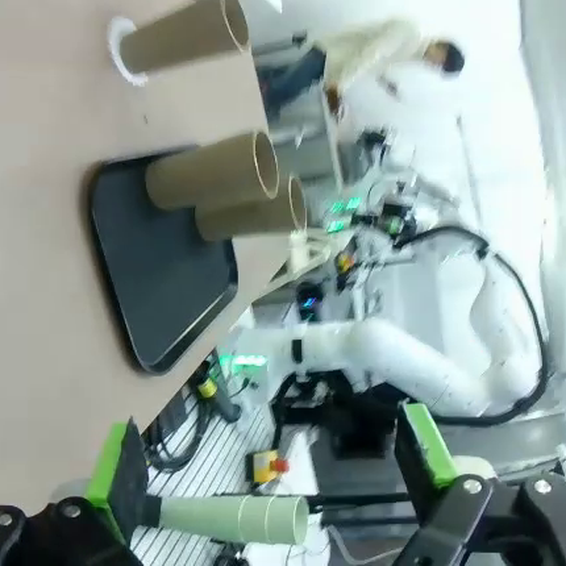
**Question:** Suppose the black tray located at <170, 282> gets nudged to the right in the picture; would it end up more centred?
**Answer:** yes

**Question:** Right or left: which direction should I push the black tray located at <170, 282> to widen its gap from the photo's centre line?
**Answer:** left

